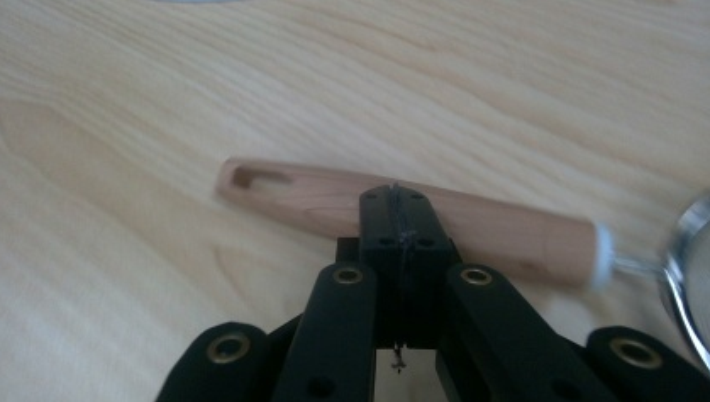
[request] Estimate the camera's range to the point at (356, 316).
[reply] 6.2 centimetres.
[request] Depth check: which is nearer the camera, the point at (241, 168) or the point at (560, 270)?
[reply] The point at (560, 270).
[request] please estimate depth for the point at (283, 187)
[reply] 13.1 centimetres.
